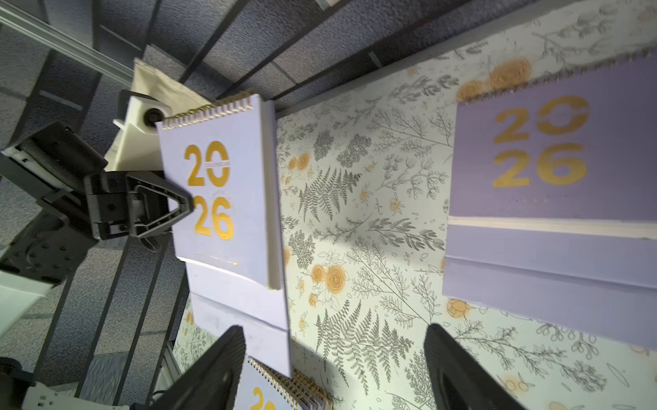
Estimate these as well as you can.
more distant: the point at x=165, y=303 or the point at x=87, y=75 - the point at x=165, y=303
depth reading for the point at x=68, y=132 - 25.7 centimeters
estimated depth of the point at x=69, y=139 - 25.4 centimeters
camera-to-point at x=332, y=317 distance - 34.7 centimeters
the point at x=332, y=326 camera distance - 34.4 centimeters
